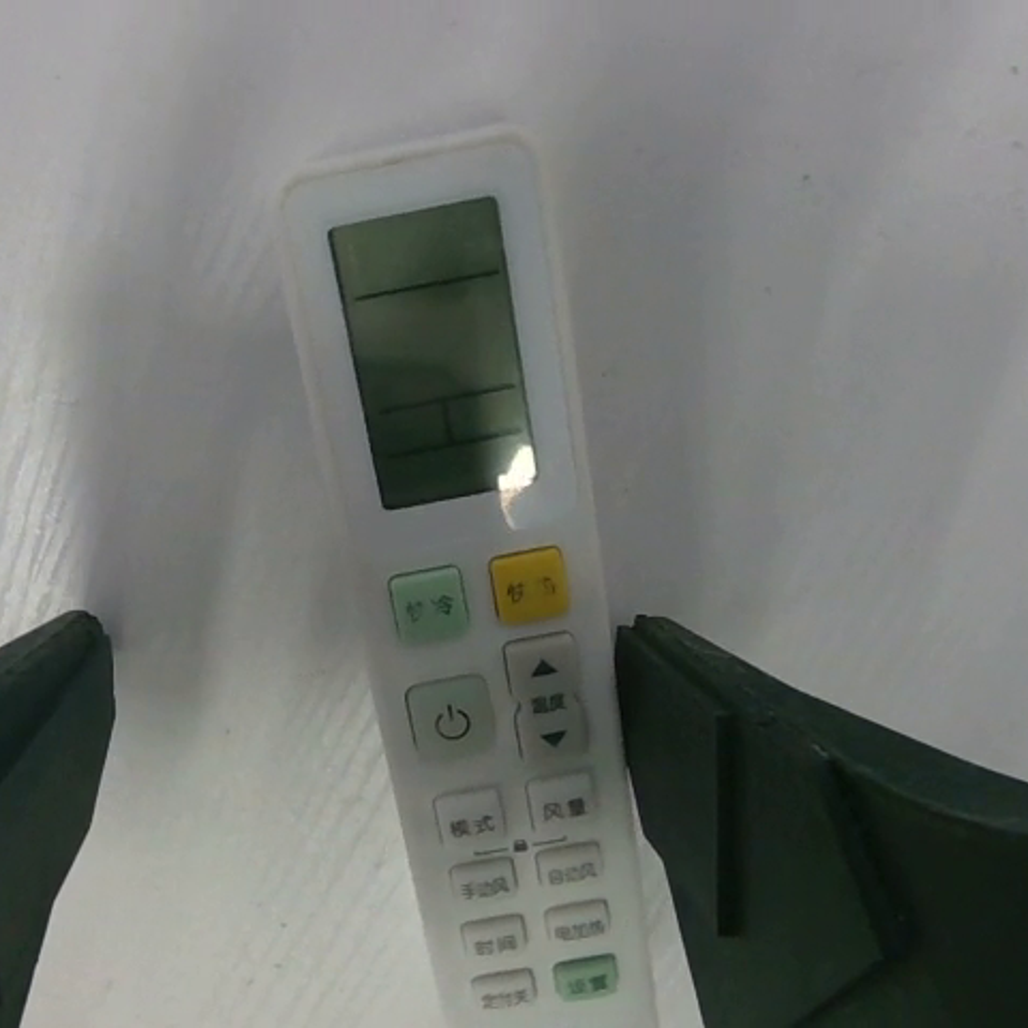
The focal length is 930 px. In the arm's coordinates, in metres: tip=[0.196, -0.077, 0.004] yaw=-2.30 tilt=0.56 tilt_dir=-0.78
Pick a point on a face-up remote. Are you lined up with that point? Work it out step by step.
Face-up remote: at (463, 536)
Spot straight below the gripper: (362, 626)
Error right in the image: about 0.014 m
Error up in the image: about 0.022 m
Image right, in the arm's axes = (cos(yaw), sin(yaw)) = (cos(-2.30), sin(-2.30)) = (-0.666, -0.746)
Image up, in the arm's axes = (-sin(yaw), cos(yaw)) = (0.746, -0.666)
Move = error right * image right + error up * image up = 0.014 * (-0.666, -0.746) + 0.022 * (0.746, -0.666) = (0.007, -0.025) m
Goal = tip + move = (0.196, -0.077) + (0.007, -0.025) = (0.203, -0.102) m
Length of the move = sqrt(0.007^2 + (-0.025)^2) = 0.026 m
Lined up (within 0.02 m)? 0.026 >= 0.02, so no
